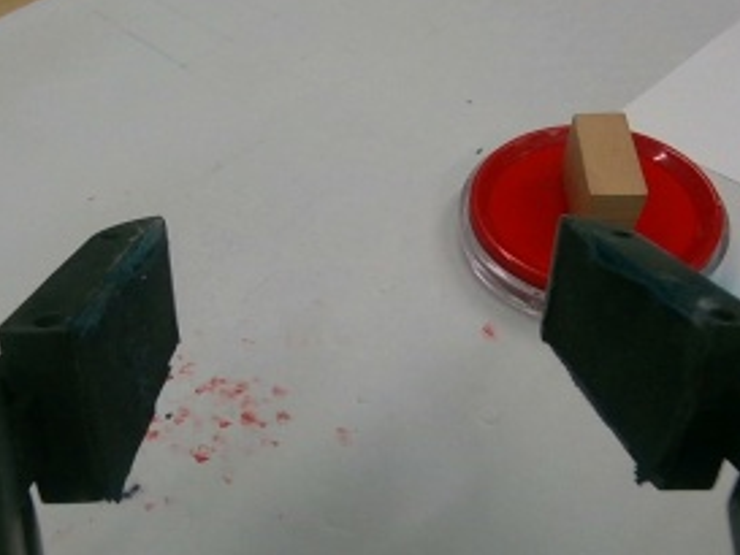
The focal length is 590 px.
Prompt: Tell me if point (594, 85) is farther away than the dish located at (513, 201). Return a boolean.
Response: True

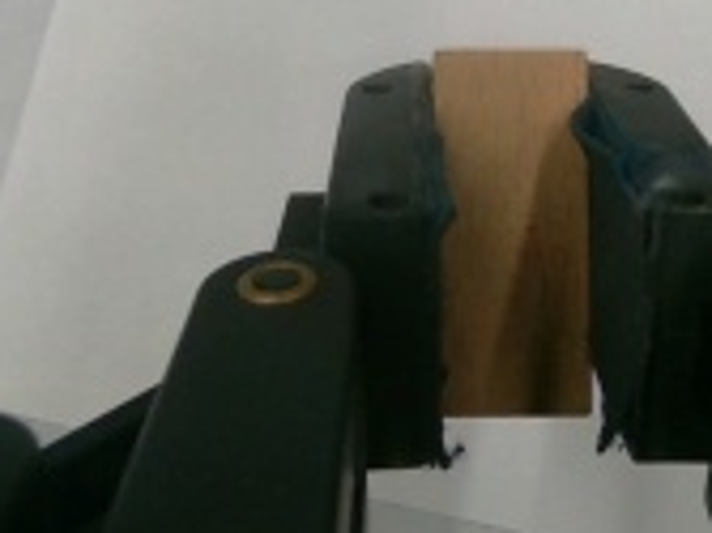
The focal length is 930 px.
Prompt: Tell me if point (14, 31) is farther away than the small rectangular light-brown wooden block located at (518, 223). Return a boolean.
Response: True

